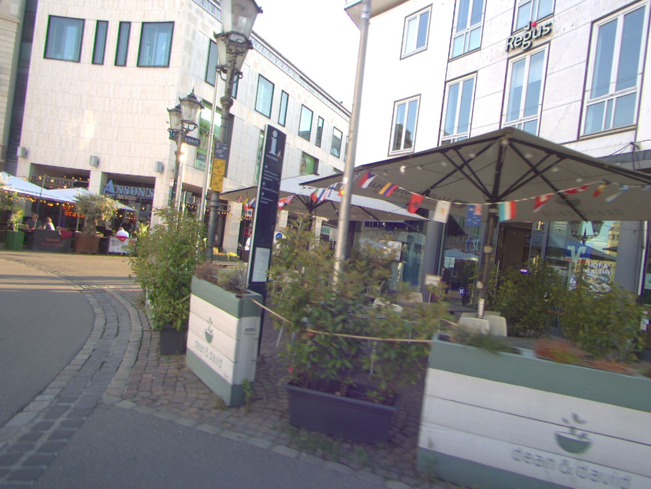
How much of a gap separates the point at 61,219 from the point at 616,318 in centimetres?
3175

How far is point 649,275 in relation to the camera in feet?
25.4

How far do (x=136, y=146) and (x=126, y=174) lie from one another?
167 cm

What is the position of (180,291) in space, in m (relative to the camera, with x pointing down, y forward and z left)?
(0.55, 4.97, 1.74)

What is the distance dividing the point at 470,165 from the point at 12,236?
58.9ft

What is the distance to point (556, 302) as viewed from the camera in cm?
617

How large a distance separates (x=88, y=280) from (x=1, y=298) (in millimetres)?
3462

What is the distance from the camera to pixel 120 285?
10.7m

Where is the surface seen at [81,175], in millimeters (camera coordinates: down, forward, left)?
(-4374, 27556, 15924)

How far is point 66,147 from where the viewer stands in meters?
24.8

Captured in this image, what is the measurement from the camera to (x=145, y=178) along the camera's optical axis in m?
24.6

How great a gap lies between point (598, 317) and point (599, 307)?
14 centimetres

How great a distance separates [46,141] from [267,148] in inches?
1014

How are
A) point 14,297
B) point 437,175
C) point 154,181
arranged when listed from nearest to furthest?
point 437,175 < point 14,297 < point 154,181

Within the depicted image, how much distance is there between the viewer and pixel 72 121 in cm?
2475

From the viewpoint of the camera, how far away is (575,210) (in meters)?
6.51

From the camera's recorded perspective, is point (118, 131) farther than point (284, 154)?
Yes

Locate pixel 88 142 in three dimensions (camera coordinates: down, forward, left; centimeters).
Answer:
(-571, 2460, 1381)

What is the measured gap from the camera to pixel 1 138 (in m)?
24.5

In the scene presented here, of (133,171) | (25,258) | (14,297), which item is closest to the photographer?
(14,297)

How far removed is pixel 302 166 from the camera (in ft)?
208

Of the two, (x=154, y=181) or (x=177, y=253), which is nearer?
(x=177, y=253)

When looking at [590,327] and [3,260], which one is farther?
[3,260]
